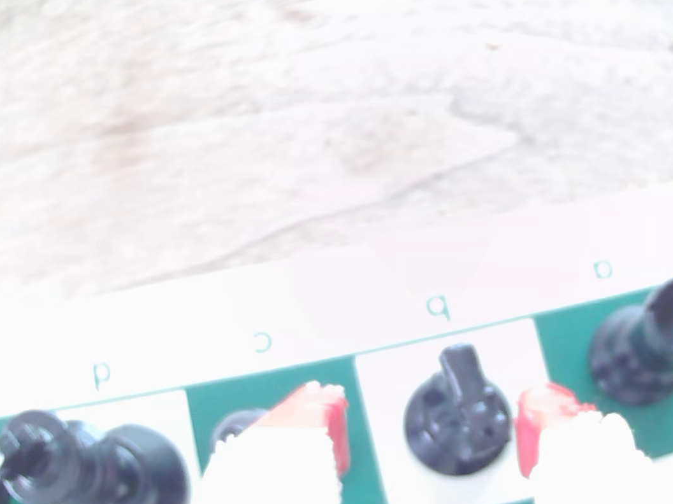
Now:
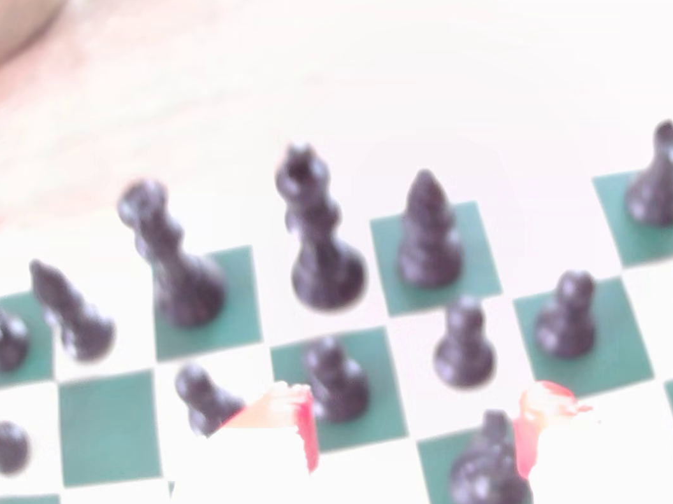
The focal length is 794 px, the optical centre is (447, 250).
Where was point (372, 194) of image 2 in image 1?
[202, 341]
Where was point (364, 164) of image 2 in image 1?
[191, 285]
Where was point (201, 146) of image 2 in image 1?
out of view
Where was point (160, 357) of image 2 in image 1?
out of view
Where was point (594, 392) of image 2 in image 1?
out of view
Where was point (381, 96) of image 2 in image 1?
[220, 157]
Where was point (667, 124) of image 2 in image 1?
out of view
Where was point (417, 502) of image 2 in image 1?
out of view
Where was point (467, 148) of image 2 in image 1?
[348, 258]
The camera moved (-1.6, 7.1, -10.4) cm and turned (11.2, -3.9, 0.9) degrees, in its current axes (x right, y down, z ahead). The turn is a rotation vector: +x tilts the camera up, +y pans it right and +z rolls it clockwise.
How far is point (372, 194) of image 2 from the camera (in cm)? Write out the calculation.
Same point in image 1: (202, 341)
Lens distortion: too large to triangulate
Depth by eye ~ 26.4 cm
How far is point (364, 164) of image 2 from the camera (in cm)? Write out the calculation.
Same point in image 1: (191, 285)
Lens distortion: too large to triangulate
Depth by eye ~ 27.0 cm
